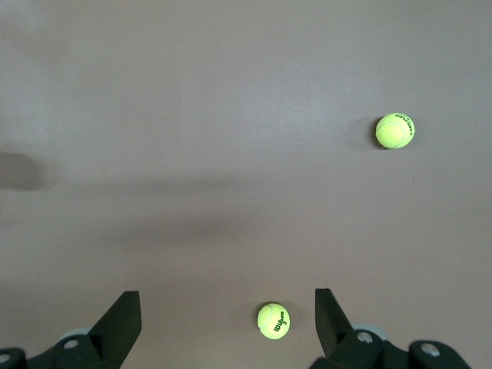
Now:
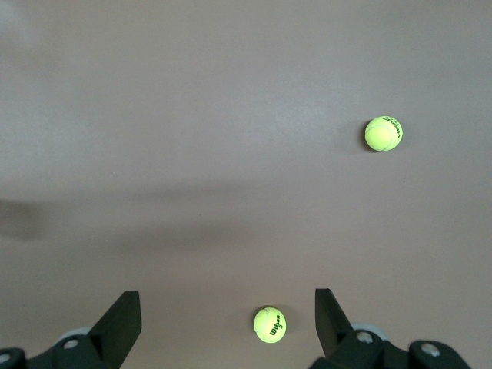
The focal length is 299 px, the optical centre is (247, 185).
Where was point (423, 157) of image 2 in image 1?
[434, 155]
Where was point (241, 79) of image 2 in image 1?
[251, 71]
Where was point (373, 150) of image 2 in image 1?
[384, 147]
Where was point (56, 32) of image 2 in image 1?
[62, 18]
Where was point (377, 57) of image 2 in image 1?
[390, 52]
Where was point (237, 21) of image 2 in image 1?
[248, 11]
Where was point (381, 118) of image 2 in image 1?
[393, 114]
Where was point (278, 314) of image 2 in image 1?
[282, 311]
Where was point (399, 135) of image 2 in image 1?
[411, 133]
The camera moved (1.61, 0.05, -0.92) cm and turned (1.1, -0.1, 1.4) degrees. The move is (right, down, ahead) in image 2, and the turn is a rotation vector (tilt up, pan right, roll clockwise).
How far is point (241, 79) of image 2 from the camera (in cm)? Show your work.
Match in image 1: (251, 71)
Lens distortion: small
Corrected for the turn = (251, 71) rotated by (-1.1, 0.1, -1.4) degrees = (249, 77)
Shift in x = 249 - 241 = 8 px, too small to triangulate
Estimated depth ~ 59.5 cm
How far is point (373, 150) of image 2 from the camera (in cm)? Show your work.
Match in image 1: (384, 147)
Lens distortion: small
Corrected for the turn = (384, 147) rotated by (-1.1, 0.1, -1.4) degrees = (383, 149)
Shift in x = 383 - 373 = 10 px
Pixels from centre = 383 - 247 = 136 px
Depth = (focal length * move right - pixels from centre * move ahead) / shift = (299 * 1.61 - 136 * (-0.92)) / 10 = (481.39 - (-125.12)) / 10 = 606.51 / 10 = 60.7 cm
